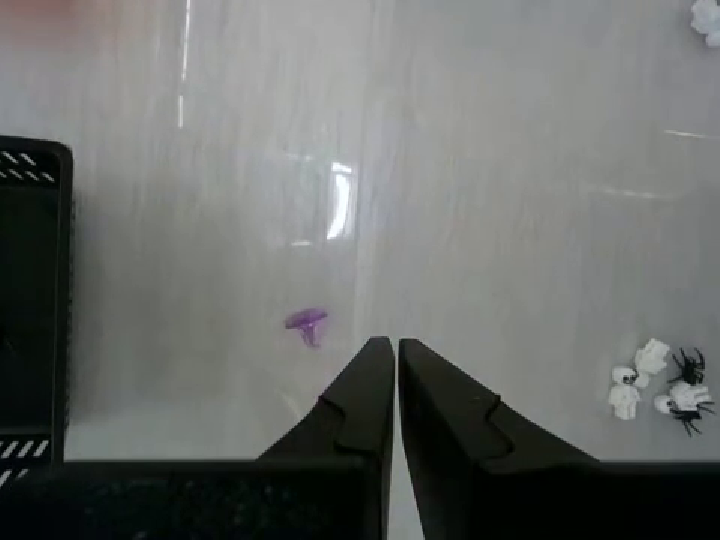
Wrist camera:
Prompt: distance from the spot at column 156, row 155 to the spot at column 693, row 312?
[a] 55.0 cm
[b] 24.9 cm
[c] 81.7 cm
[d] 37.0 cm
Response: [d] 37.0 cm

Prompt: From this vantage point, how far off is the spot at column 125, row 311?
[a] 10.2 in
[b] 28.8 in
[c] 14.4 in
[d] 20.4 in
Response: [a] 10.2 in

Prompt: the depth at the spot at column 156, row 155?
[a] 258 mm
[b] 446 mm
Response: [a] 258 mm

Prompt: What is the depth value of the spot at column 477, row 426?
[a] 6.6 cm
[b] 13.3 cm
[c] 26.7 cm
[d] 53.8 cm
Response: [a] 6.6 cm

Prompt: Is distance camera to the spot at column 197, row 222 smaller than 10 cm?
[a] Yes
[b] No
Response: [b] No

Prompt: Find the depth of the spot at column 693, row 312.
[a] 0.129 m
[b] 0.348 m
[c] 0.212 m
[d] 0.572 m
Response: [b] 0.348 m

